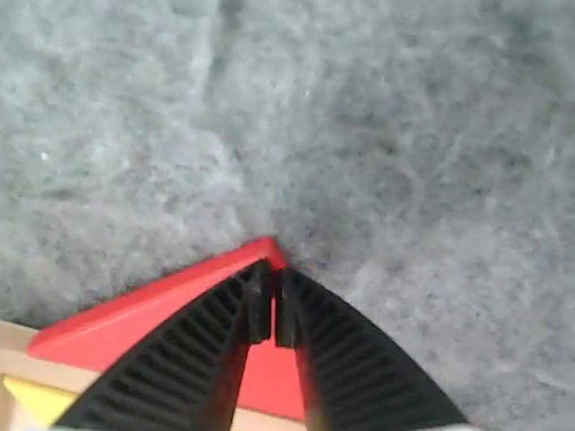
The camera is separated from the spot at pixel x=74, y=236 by 13.0 cm.
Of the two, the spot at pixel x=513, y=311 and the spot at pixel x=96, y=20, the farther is the spot at pixel x=513, y=311.
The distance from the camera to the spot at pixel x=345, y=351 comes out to 9.7 cm.
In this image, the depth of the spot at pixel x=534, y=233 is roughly 12.2 cm.
